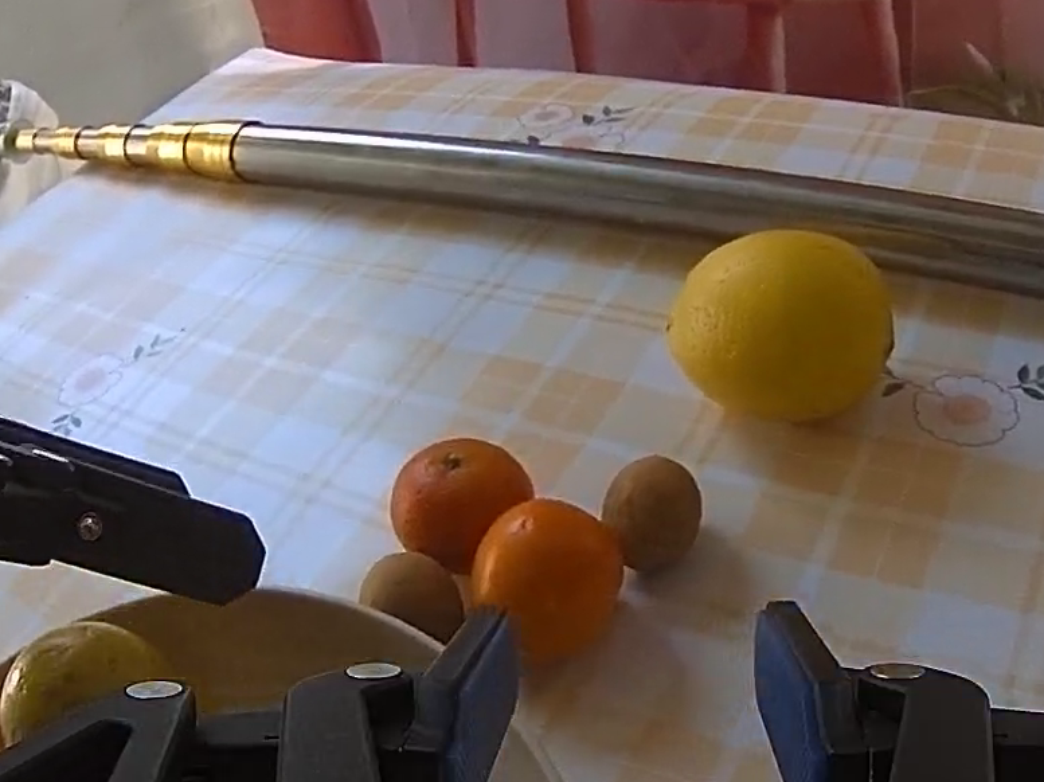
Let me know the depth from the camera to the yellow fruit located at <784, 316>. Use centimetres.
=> ~25.8 cm
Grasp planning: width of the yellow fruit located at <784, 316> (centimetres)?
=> ~6.1 cm
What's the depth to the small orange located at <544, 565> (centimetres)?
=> ~22.2 cm
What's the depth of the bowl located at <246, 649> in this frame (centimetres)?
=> ~22.7 cm
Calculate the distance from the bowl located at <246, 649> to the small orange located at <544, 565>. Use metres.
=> ~0.079 m
